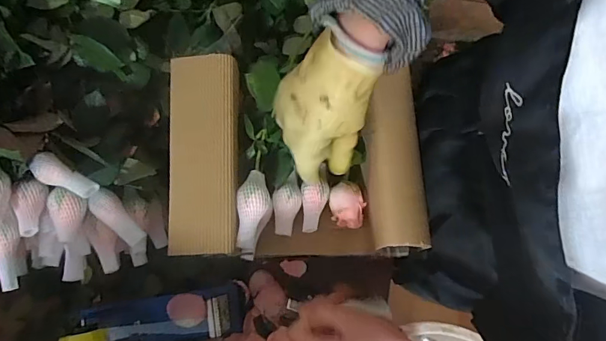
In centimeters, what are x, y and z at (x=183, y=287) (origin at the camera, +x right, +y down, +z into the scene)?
(-16.7, 16.4, 57.7)

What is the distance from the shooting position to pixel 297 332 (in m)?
0.406

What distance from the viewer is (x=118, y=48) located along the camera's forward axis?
0.487 metres

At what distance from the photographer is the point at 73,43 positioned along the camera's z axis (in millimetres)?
463

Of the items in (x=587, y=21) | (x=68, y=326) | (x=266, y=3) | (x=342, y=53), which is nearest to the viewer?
(x=587, y=21)

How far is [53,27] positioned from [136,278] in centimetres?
33.0

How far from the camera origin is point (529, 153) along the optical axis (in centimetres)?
25.5

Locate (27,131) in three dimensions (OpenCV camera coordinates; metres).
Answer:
(-0.267, -0.038, 0.401)

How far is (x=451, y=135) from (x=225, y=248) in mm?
260

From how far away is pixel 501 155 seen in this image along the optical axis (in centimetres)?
29.7

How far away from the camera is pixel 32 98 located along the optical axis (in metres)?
0.434

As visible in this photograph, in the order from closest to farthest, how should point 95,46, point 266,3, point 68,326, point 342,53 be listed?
point 342,53, point 95,46, point 68,326, point 266,3

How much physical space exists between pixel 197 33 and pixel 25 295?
437 millimetres

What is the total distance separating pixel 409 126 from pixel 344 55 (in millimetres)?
115

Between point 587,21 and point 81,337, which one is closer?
point 587,21

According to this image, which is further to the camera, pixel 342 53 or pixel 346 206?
pixel 346 206

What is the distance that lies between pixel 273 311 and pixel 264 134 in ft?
0.794

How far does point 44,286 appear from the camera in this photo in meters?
0.579

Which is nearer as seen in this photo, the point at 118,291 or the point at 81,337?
the point at 81,337

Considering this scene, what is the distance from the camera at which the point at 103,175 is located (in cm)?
44.6

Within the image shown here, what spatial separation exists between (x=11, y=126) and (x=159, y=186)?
0.172 metres

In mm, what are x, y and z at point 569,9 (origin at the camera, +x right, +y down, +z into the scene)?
(142, -86, 221)

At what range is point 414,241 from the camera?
0.409 m
